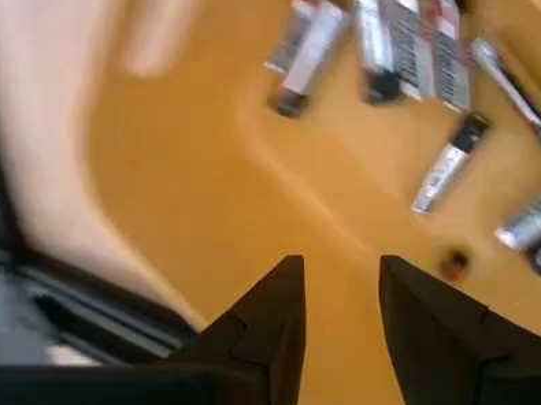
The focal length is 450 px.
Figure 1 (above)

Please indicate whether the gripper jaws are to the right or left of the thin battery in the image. Left.
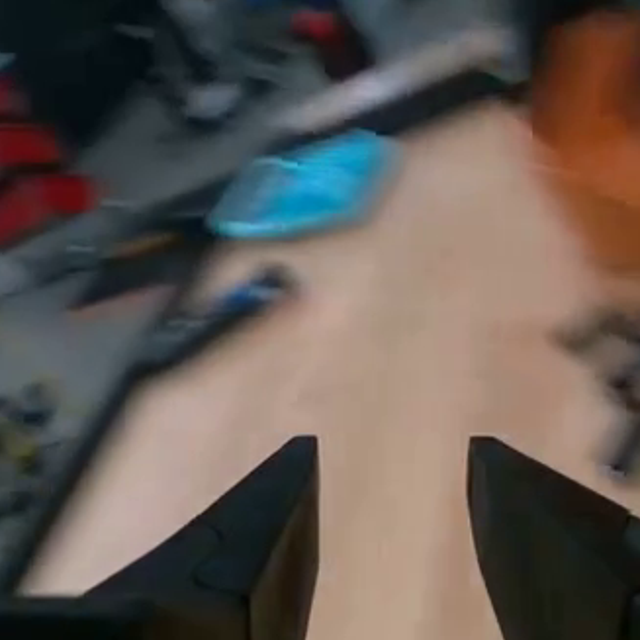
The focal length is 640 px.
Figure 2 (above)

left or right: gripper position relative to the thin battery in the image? Right.
